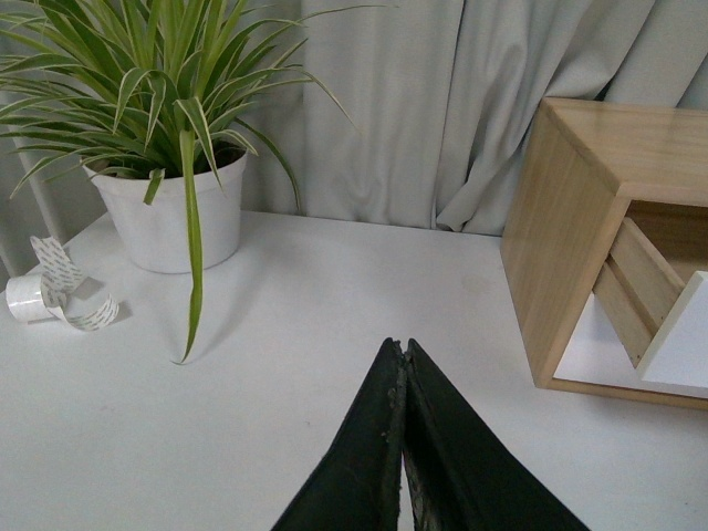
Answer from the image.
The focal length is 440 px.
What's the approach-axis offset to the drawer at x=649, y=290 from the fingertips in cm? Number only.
14.9
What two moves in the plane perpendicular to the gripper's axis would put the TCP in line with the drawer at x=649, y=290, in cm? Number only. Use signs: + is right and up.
17.3, -7.8
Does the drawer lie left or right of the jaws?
right
